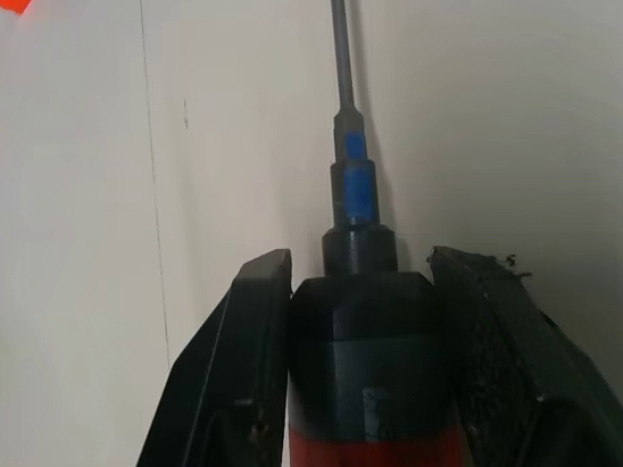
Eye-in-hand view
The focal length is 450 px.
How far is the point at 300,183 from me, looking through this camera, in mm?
121 mm
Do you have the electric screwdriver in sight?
yep
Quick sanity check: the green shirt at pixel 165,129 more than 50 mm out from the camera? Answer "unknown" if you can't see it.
unknown
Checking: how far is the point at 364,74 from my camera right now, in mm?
111 mm
